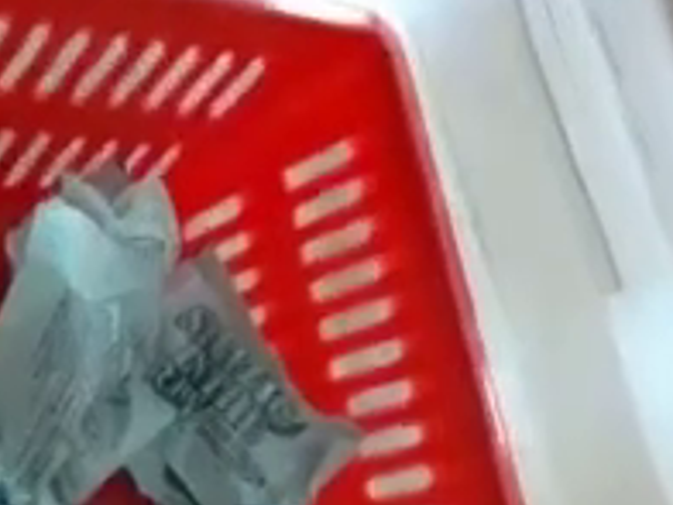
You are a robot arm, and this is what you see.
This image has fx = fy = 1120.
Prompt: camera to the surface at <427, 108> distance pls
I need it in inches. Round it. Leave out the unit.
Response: 12

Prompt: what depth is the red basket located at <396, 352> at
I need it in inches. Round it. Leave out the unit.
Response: 8

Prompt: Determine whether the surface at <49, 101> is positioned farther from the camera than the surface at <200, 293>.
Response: no

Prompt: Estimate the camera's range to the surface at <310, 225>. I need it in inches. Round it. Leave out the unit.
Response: 8

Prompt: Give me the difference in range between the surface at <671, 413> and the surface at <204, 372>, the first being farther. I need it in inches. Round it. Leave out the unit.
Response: 5

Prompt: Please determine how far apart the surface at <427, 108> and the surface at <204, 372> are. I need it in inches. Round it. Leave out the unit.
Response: 5

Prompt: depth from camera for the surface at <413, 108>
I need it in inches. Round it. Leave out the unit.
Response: 8

